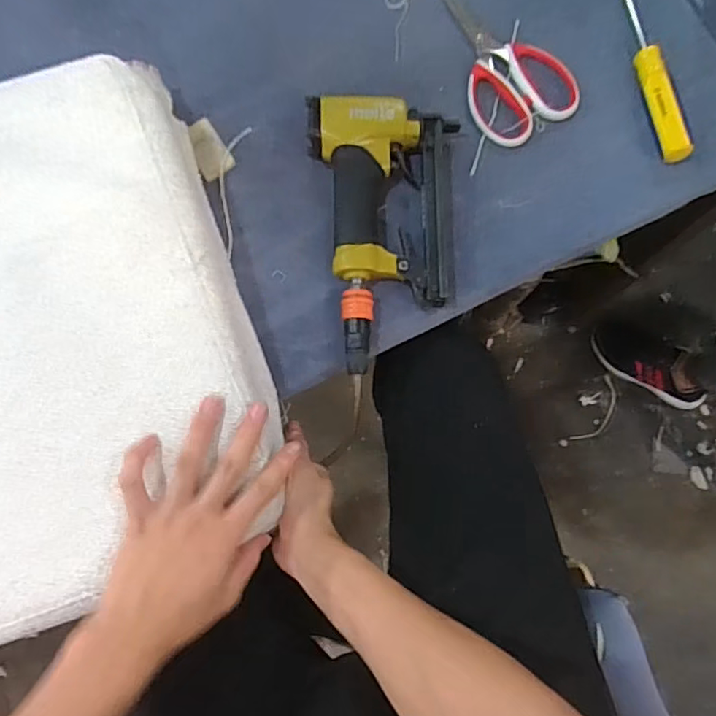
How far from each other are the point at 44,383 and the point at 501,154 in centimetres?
45.8

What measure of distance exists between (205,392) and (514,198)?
13.45 inches

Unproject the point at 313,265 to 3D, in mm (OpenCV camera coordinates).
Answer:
(-42, -87, 535)

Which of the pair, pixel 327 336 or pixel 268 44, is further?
pixel 268 44

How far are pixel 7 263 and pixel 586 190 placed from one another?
1.693 feet

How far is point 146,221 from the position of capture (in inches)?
18.09

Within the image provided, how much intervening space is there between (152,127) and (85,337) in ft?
0.613

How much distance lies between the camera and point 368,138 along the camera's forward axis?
0.526m

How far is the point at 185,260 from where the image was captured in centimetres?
45.7

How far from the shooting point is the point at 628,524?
1.268 m

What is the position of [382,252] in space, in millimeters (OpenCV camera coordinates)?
(22, -95, 510)

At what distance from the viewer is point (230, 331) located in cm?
45.6

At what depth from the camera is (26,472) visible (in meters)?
0.430

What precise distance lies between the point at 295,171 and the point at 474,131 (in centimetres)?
18.0

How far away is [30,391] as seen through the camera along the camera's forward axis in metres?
0.440

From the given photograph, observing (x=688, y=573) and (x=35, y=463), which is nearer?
(x=35, y=463)

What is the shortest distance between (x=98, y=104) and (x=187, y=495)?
0.331 m

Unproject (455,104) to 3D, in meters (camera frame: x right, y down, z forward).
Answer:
(0.097, -0.252, 0.567)

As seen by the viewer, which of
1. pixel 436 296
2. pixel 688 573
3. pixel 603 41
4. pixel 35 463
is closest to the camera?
pixel 35 463

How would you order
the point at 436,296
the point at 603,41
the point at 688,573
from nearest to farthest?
1. the point at 436,296
2. the point at 603,41
3. the point at 688,573

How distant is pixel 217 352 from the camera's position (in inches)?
17.58

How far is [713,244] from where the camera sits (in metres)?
1.337

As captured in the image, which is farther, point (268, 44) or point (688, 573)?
point (688, 573)
